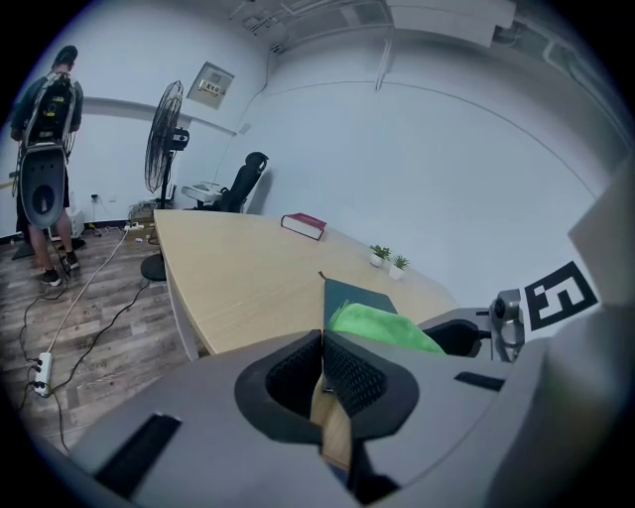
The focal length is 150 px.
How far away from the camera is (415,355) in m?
0.065

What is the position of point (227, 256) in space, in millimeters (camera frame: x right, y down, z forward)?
(-186, 2, 271)

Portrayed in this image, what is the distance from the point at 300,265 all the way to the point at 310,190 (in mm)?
1086

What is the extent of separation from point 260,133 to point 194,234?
1932 mm

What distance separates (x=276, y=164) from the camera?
1409 mm

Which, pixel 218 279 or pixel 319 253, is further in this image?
pixel 319 253

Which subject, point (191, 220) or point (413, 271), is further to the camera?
point (413, 271)

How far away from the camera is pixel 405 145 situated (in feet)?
2.766

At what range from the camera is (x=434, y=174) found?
0.791 m

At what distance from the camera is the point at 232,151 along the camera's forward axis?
1643 mm

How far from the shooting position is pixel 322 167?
3.841 feet

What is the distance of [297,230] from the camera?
2.020ft

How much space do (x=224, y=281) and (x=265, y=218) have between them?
0.489 meters

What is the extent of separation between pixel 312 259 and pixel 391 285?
0.893ft

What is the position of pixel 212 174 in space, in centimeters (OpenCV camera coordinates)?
(-149.9, -112.9, 166.3)

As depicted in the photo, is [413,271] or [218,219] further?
[413,271]

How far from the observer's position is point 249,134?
156.2cm
